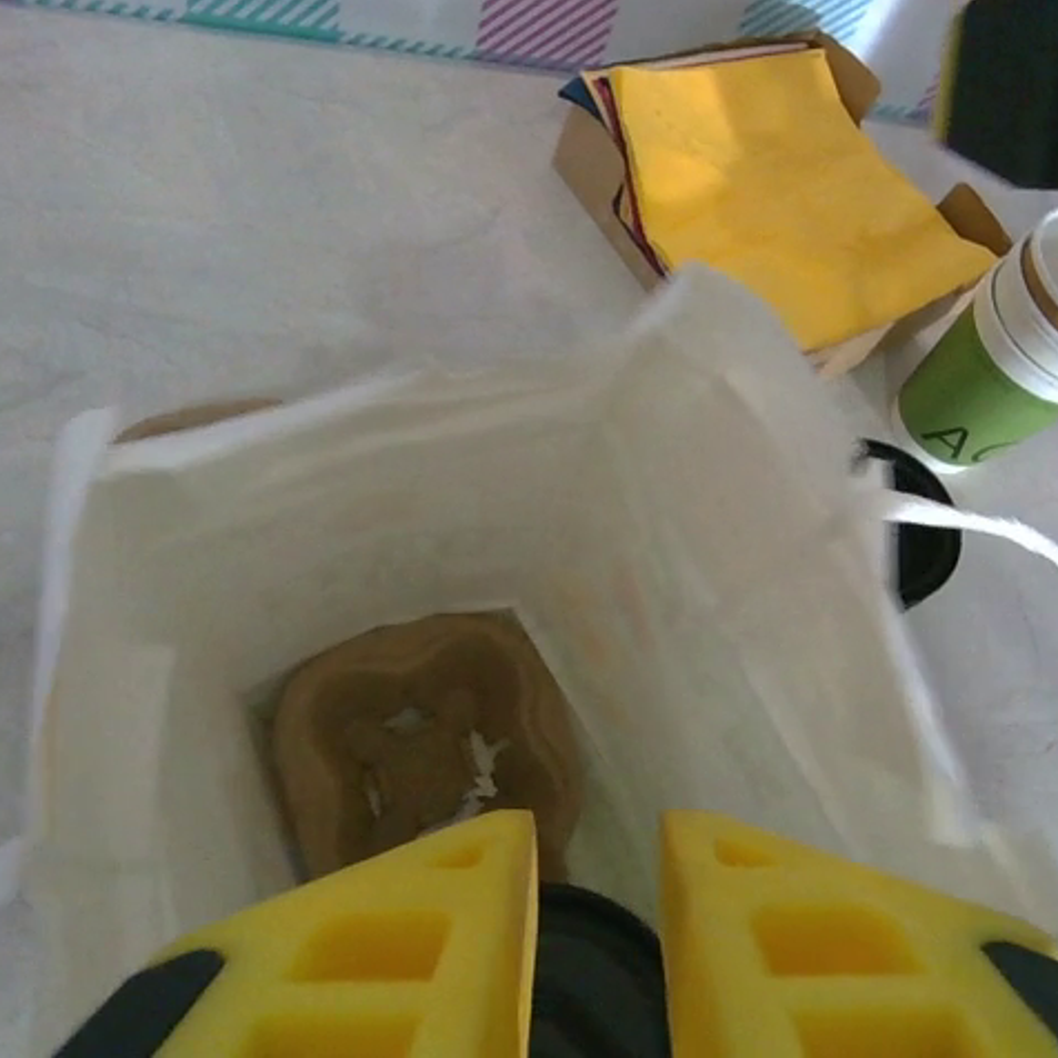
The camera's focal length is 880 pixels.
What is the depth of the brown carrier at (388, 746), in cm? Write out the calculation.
True size ≈ 11.5 cm
Opposite edges: (270, 746), (581, 746)
Size in pixels = 581 - 270 = 311 px
Distance from the camera = focal length × true size / size in pixels = 880 × 11.5 / 311 = 32.5 cm
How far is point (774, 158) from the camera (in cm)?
53.9
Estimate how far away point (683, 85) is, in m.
0.507
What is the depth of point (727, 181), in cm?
51.6
